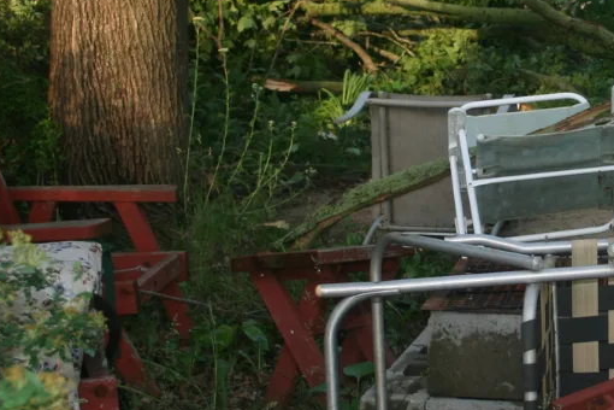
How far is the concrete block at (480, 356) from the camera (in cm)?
309.8
